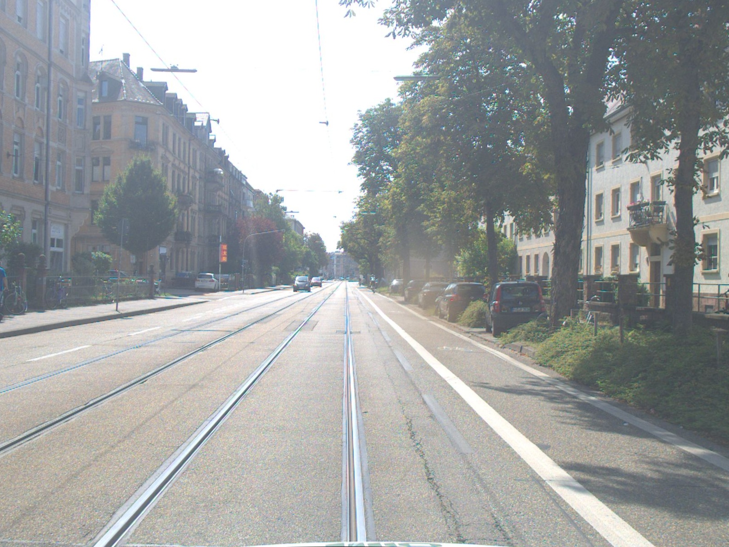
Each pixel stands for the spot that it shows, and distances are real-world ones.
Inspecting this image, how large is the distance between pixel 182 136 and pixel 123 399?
68863 mm

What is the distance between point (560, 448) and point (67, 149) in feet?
139

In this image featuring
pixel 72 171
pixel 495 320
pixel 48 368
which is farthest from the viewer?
pixel 72 171

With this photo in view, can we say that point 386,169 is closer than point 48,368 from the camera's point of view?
No

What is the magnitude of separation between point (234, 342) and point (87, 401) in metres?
7.95

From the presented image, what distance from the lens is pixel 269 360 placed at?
13.7 meters

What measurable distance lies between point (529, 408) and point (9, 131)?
113ft

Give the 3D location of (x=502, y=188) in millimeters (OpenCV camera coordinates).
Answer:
(4425, -2618, 23743)

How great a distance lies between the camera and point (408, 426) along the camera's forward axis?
7904 mm

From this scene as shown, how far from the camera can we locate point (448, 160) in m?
28.8

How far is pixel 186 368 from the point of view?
1205 centimetres

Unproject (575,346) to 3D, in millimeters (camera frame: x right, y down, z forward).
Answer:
(3910, 1291, 13747)

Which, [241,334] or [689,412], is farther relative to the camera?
[241,334]

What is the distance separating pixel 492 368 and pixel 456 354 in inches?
85.6

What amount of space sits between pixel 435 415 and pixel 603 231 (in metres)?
37.8

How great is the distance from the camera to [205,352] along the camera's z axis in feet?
47.9

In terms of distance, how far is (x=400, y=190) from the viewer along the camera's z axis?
151 feet

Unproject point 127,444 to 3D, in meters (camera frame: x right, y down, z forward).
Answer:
(-2.18, 1.50, 6.70)

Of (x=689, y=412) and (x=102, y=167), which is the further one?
(x=102, y=167)

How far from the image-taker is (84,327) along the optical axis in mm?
21797

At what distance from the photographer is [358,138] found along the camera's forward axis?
5723 cm

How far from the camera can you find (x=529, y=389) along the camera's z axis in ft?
35.9

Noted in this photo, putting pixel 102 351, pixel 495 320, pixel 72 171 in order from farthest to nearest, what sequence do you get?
1. pixel 72 171
2. pixel 495 320
3. pixel 102 351
